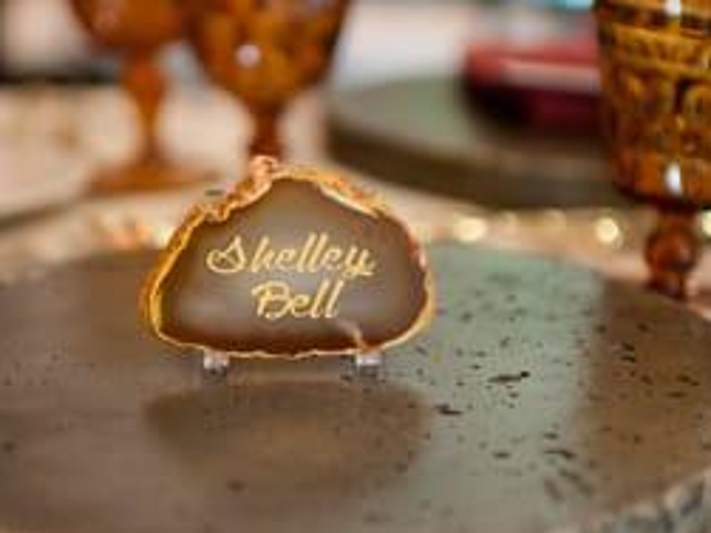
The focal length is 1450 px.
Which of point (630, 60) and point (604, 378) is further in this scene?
point (630, 60)

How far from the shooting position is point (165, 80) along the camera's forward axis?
1212 millimetres

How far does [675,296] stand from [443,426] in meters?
0.33

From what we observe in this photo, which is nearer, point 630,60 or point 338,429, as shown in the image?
point 338,429

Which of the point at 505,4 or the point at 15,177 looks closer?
the point at 15,177

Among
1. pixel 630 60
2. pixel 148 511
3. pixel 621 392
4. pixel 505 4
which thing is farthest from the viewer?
pixel 505 4

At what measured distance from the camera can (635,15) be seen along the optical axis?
2.71ft

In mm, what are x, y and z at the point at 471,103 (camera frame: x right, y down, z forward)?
(101, -142, 1274)

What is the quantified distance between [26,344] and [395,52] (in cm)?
146

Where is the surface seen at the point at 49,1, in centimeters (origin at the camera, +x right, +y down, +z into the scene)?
(-52, -45, 246)

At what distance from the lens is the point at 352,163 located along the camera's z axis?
1197 mm

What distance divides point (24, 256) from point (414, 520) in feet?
1.75

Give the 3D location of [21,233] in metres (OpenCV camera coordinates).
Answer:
(-0.24, -0.02, 1.05)

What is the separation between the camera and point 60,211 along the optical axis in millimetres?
1096

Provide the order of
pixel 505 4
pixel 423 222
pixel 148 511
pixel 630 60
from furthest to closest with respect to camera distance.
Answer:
pixel 505 4, pixel 423 222, pixel 630 60, pixel 148 511

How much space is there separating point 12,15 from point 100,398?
1.84 metres

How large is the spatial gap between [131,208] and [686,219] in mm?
430

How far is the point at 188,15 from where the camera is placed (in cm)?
106

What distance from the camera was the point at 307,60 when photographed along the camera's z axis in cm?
105

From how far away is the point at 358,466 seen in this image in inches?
22.7

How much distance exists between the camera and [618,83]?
0.86 m

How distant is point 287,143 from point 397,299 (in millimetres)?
617

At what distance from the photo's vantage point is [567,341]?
0.72 metres
